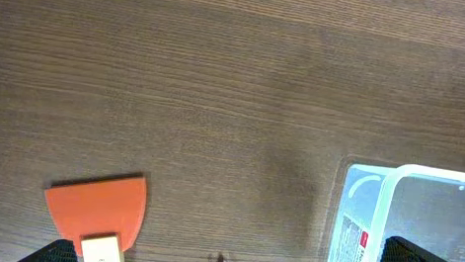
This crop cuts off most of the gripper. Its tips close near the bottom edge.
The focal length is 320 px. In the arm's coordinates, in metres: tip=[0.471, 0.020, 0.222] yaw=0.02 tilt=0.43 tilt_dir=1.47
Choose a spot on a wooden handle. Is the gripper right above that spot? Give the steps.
Wooden handle: at (103, 255)
Where the gripper would land: (218, 168)
Gap right in the image ≈ -0.112 m
Gap up in the image ≈ -0.084 m
Image right, in the arm's axes = (cos(yaw), sin(yaw)) = (cos(0.02), sin(0.02)) = (1.000, 0.020)
Image up, in the arm's axes = (-sin(yaw), cos(yaw)) = (-0.020, 1.000)
Move = gap right × image right + gap up × image up = -0.112 × (1.000, 0.020) + (-0.084) × (-0.020, 1.000) = (-0.110, -0.086) m
Goal = tip + move = (0.471, 0.020) + (-0.110, -0.086) = (0.361, -0.066) m
Length of the move = √((-0.110)² + (-0.086)²) = 0.140 m
Lined up (within 0.02 m)? 0.140 ≥ 0.02, so no
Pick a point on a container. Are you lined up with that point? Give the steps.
Container: at (460, 212)
Where the gripper would land: (218, 168)
Gap right in the image ≈ 0.262 m
Gap up in the image ≈ -0.046 m
Image right, in the arm's axes = (cos(yaw), sin(yaw)) = (cos(0.02), sin(0.02)) = (1.000, 0.020)
Image up, in the arm's axes = (-sin(yaw), cos(yaw)) = (-0.020, 1.000)
Move = gap right × image right + gap up × image up = 0.262 × (1.000, 0.020) + (-0.046) × (-0.020, 1.000) = (0.263, -0.041) m
Goal = tip + move = (0.471, 0.020) + (0.263, -0.041) = (0.734, -0.021) m
Length of the move = √(0.263² + (-0.041)²) = 0.266 m
Lined up (within 0.02 m)? 0.266 ≥ 0.02, so no
